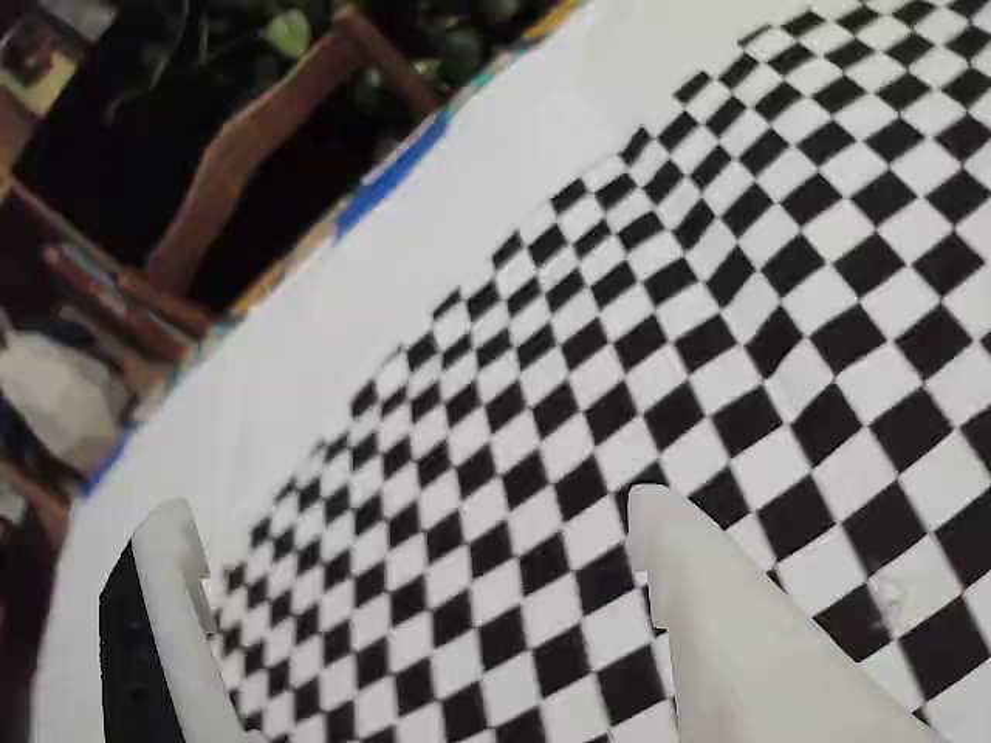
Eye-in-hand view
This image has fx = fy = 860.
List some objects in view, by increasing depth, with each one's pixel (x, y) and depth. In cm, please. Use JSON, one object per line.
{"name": "black and white checkered cloth", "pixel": [771, 308], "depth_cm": 27.0}
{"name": "wooden chair", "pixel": [152, 301], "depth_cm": 73.2}
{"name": "green leafy plant", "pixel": [287, 31], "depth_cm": 88.4}
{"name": "wooden chair", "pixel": [51, 506], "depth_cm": 108.3}

